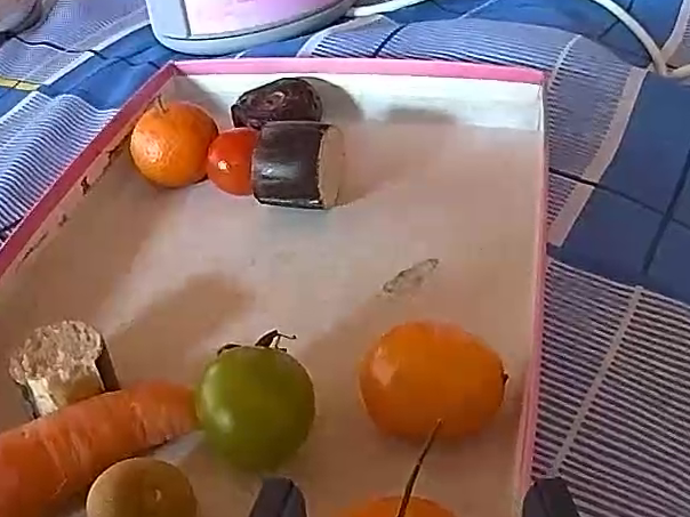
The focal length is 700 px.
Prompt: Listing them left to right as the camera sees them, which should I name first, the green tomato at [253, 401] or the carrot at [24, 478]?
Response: the carrot

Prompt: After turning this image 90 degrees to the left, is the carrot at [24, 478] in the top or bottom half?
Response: bottom

